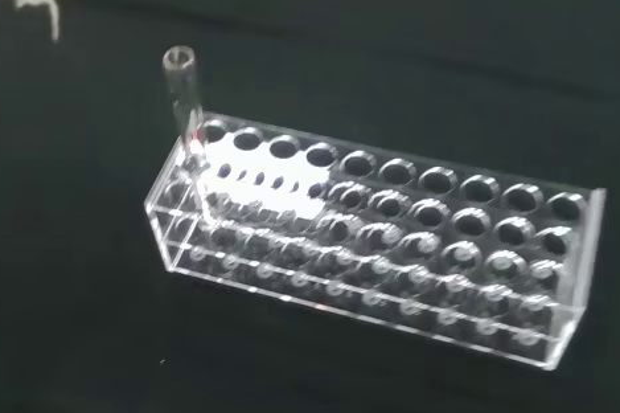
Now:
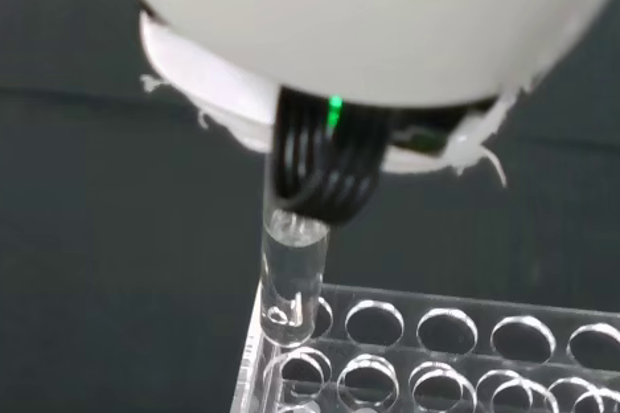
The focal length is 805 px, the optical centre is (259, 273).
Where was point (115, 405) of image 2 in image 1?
[95, 181]
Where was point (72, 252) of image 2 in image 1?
[83, 89]
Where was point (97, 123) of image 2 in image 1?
[112, 4]
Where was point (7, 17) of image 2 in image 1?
out of view
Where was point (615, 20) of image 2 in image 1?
out of view
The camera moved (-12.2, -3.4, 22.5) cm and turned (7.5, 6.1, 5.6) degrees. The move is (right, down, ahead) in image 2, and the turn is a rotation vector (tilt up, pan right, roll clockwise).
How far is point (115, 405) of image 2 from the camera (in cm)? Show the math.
Match in image 1: (95, 181)
Lens distortion: small
With the camera's turn undone = (95, 181) rotated by (-7.5, -6.1, -5.6) degrees = (1, 307)
Parallax in x = 1 - 115 = -114 px
Pixels from centre = 1 - 259 = -258 px
Depth = (focal length × move right - pixels from centre × move ahead) / parallax = (805 × (-12.2) - (-258) × 22.5) / (-114) = (-9821 - (-5805)) / (-114) = -4016 / (-114) = 35.2 cm
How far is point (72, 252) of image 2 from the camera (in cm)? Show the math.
Match in image 1: (83, 89)
Lens distortion: small
With the camera's turn undone = (83, 89) rotated by (-7.5, -6.1, -5.6) degrees = (-17, 216)
Parallax in x = -17 - 72 = -89 px
Pixels from centre = -17 - 259 = -276 px
Depth = (focal length × move right - pixels from centre × move ahead) / parallax = (805 × (-12.2) - (-276) × 22.5) / (-89) = (-9821 - (-6210)) / (-89) = -3611 / (-89) = 40.6 cm
